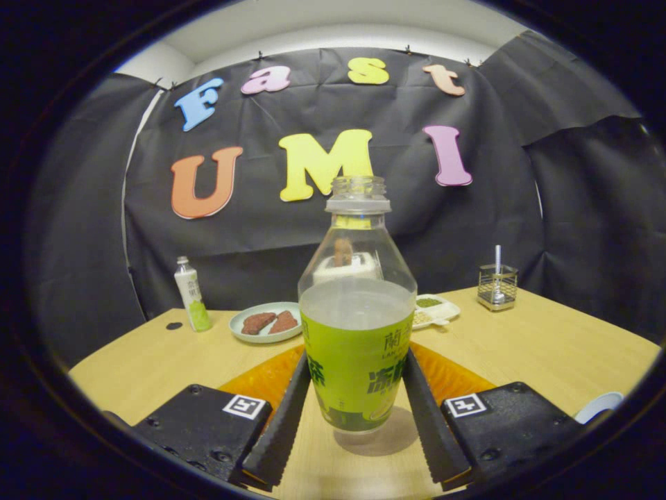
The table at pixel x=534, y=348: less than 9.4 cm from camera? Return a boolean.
False
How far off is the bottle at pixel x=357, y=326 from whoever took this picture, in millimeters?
Roughly 89 mm
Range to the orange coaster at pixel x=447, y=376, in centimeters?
Roughly 8 cm
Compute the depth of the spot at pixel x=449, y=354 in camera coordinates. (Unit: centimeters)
Roughly 28 cm
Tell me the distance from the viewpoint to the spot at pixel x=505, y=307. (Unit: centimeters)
Roughly 36 cm
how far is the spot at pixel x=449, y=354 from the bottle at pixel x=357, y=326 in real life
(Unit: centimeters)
Roughly 29 cm
